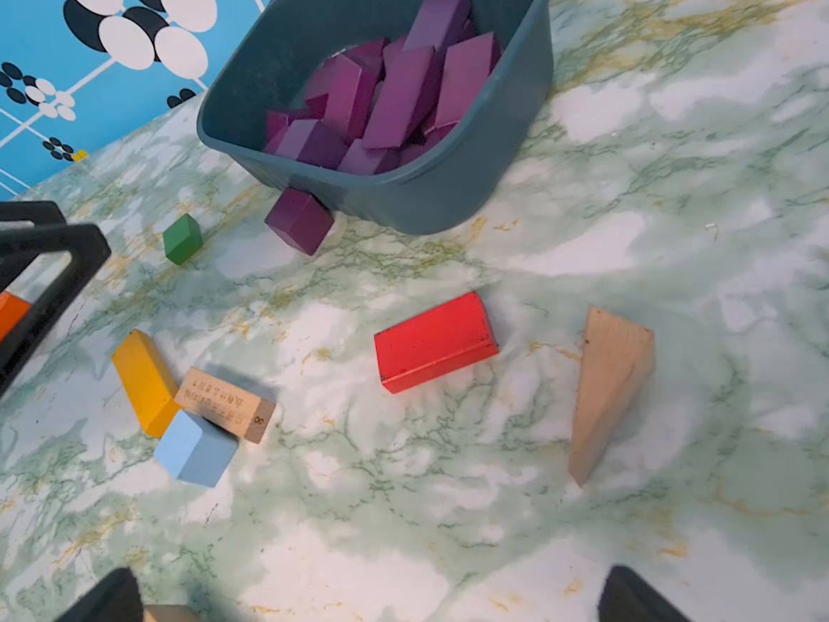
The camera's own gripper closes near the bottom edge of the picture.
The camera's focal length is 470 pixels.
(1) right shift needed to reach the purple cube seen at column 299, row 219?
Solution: nope
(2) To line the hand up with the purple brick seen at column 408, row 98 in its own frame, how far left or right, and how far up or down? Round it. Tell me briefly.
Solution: Shift 3 centimetres right and 7 centimetres up.
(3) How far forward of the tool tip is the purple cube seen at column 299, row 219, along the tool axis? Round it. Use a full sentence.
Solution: The gripper's remaining advance to be level with the purple cube seen at column 299, row 219 is 24 centimetres.
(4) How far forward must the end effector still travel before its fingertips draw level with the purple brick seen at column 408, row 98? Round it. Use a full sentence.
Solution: Along the tool axis, the purple brick seen at column 408, row 98 sits beyond the tool tip by 23 centimetres.
